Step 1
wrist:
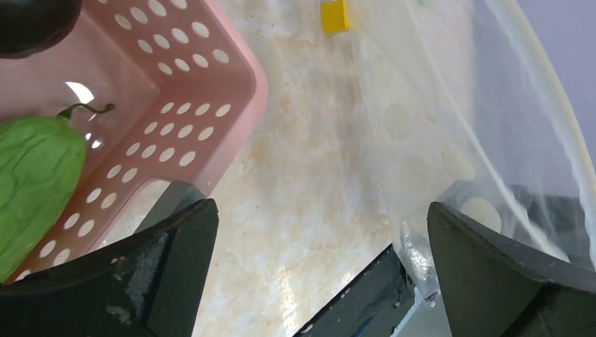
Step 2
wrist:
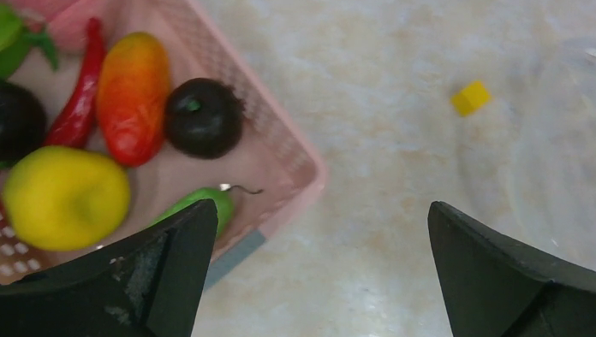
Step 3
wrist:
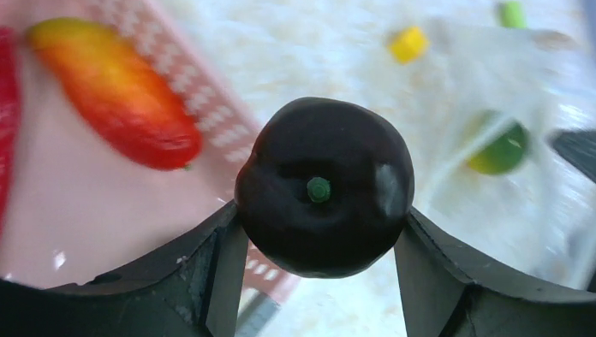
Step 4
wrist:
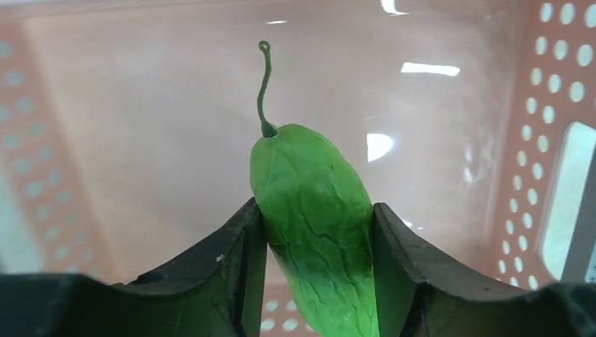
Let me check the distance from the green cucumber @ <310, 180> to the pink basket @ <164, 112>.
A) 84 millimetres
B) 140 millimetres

B

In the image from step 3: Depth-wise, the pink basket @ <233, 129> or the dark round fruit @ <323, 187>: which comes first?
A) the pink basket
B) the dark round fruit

B

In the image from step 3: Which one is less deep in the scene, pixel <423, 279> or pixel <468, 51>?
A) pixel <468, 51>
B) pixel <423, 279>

B

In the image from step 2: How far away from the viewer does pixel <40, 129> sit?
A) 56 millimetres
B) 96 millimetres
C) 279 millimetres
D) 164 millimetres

C

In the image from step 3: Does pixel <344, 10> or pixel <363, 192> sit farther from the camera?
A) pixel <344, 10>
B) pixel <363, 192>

A

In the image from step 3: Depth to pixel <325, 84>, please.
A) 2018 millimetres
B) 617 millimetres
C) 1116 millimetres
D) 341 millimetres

D

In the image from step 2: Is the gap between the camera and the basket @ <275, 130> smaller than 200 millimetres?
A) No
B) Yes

A

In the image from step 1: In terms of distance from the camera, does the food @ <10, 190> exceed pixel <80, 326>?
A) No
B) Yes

B

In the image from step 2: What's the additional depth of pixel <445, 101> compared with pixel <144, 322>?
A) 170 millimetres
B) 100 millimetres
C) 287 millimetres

C

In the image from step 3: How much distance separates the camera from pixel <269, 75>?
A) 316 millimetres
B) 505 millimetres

A

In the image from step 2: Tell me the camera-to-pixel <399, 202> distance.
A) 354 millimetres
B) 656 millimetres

A

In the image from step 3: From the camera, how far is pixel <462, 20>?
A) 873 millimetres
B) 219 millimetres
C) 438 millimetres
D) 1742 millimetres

C

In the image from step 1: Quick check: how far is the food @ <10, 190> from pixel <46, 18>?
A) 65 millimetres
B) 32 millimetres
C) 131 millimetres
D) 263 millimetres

A

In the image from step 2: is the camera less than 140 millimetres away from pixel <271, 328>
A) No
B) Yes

A

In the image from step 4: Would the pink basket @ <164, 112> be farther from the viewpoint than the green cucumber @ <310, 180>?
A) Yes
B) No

A

